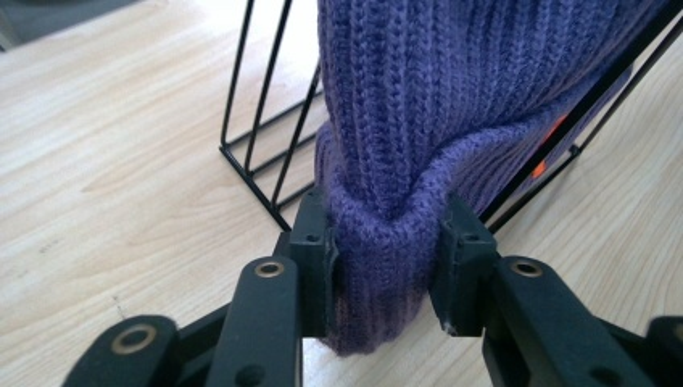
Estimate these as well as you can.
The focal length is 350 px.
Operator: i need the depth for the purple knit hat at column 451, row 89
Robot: 7.7 centimeters
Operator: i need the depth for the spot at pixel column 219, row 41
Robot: 30.3 centimeters
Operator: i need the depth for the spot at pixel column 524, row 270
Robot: 6.9 centimeters
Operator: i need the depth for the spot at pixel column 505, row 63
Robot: 8.4 centimeters
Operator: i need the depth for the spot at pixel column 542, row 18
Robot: 8.0 centimeters
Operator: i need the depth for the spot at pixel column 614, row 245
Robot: 20.5 centimeters
